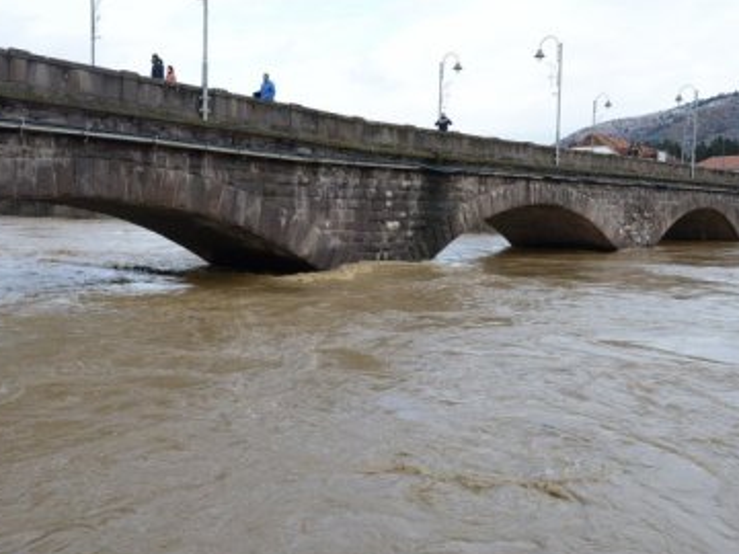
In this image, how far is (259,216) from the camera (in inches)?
561

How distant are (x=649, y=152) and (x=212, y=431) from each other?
250 feet

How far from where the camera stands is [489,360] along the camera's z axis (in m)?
8.13

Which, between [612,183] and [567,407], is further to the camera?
[612,183]

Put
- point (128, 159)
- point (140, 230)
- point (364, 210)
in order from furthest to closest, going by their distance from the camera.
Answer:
point (140, 230) → point (364, 210) → point (128, 159)

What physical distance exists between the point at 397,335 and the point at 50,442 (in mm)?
5030

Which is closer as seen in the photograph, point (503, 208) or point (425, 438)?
point (425, 438)

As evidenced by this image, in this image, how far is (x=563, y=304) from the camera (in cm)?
1298

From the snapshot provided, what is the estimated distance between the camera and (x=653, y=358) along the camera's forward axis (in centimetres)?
852

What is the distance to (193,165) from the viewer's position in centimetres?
1291

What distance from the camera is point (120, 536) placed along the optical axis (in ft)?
12.0

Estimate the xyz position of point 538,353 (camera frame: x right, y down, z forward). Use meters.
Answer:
(1.75, 0.80, 8.52)

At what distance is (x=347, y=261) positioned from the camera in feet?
54.3

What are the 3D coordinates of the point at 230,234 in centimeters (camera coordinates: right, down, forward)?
(-262, -80, 1491)

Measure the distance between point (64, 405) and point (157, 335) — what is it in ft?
10.4

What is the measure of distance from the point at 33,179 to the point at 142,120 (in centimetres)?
208

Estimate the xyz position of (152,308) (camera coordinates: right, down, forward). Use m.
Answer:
(-3.10, 0.46, 11.20)

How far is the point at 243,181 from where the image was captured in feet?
45.6

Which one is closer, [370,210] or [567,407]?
[567,407]

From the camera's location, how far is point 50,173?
10784mm

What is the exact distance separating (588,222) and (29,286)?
18690 millimetres

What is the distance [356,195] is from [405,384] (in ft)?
33.4

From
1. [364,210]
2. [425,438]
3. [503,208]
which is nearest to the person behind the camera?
[425,438]
